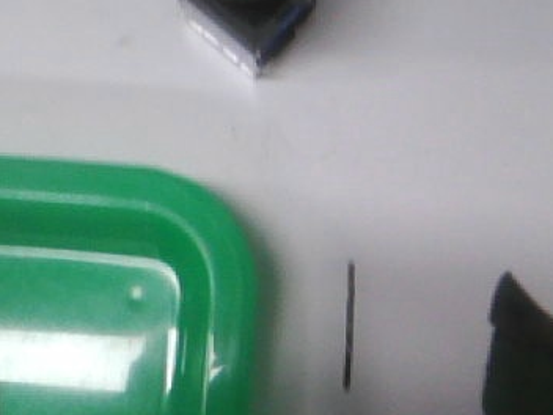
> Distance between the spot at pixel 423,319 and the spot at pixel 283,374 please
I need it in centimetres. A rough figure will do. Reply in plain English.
In the real scene, the spot at pixel 423,319 and the spot at pixel 283,374 are separated by 5 centimeters, point to point.
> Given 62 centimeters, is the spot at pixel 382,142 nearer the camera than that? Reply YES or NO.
YES
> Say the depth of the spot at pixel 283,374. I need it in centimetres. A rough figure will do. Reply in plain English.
Along the camera's viewing axis, the spot at pixel 283,374 is 25 centimeters out.
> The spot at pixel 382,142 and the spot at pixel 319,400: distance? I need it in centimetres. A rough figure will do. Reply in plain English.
In the real scene, the spot at pixel 382,142 and the spot at pixel 319,400 are separated by 9 centimeters, point to point.
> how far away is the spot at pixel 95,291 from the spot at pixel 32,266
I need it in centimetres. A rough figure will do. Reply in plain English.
The vector from the spot at pixel 32,266 to the spot at pixel 95,291 has a length of 2 centimeters.
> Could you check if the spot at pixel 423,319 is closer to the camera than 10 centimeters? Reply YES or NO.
NO
